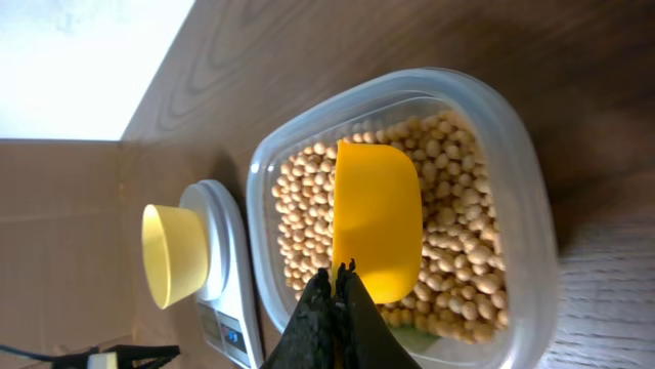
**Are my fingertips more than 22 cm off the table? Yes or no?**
No

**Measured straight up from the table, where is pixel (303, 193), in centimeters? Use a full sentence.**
Pixel (303, 193) is 5.8 cm above the table.

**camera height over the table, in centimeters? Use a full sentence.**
The camera is 16.9 cm above the table.

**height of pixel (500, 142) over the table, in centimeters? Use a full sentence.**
Measured up from the table, pixel (500, 142) is at 7.0 cm.

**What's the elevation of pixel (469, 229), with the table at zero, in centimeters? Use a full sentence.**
Measured up from the table, pixel (469, 229) is at 5.0 cm.

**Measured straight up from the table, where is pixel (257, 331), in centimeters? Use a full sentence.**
Relative to the table, the height of pixel (257, 331) is 0.0 cm.

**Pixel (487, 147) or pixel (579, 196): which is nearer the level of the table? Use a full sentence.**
The one that's lower is pixel (579, 196).

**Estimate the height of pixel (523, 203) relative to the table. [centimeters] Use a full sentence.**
Relative to the table, the height of pixel (523, 203) is 7.0 cm.

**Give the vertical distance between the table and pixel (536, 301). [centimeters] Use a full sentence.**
Pixel (536, 301) is 7.0 cm above the table.

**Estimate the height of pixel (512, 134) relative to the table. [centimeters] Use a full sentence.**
Measured up from the table, pixel (512, 134) is at 6.9 cm.

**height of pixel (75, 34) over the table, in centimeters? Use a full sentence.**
Measured up from the table, pixel (75, 34) is at 13.3 cm.

